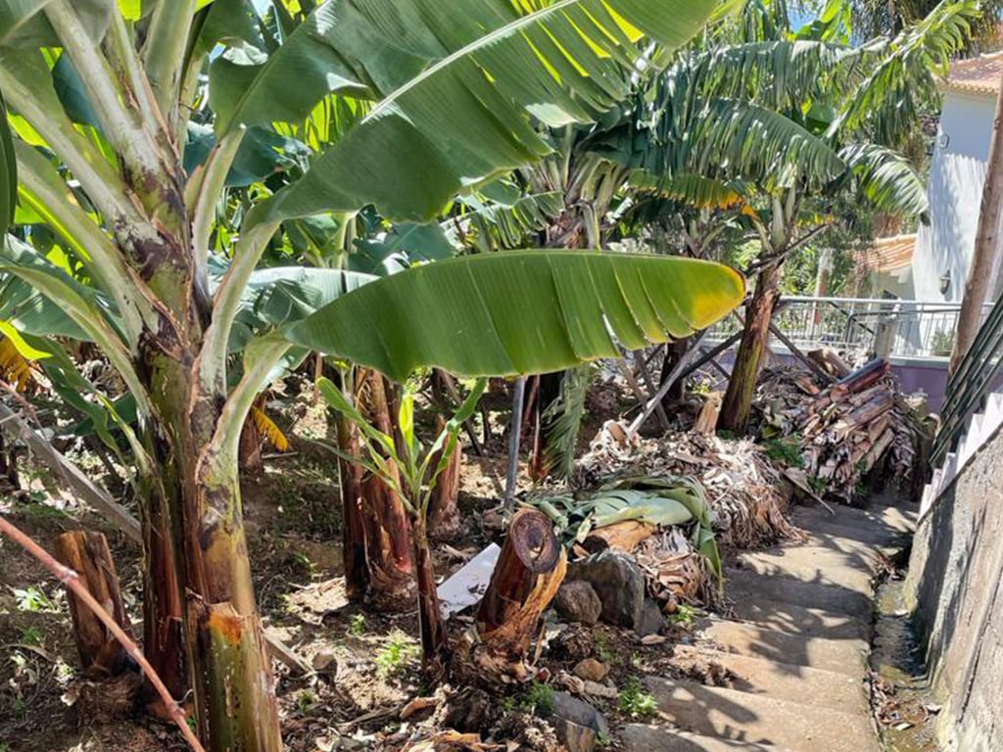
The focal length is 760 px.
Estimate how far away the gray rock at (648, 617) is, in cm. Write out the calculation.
Endpoints: (647, 598), (647, 635)
True span ≈ 23.7 cm
Apparent span = 635 - 598 = 37 px
Distance = focal length * true span / apparent span = 760 * 23.7 / 37 = 486.8 cm
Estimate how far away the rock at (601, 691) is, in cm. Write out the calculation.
Endpoints: (582, 687), (619, 694)
True span ≈ 19.3 cm
Apparent span = sqrt((619 - 582)^2 + (694 - 687)^2) = 38 px
Distance = focal length * true span / apparent span = 760 * 19.3 / 38 = 386.0 cm
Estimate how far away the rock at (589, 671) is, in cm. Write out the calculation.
Endpoints: (573, 669), (609, 669)
True span ≈ 19.5 cm
Apparent span = 609 - 573 = 36 px
Distance = focal length * true span / apparent span = 760 * 19.5 / 36 = 411.7 cm
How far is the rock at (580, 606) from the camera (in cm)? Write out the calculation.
Endpoints: (553, 603), (601, 603)
True span ≈ 29.7 cm
Apparent span = 601 - 553 = 48 px
Distance = focal length * true span / apparent span = 760 * 29.7 / 48 = 470.2 cm
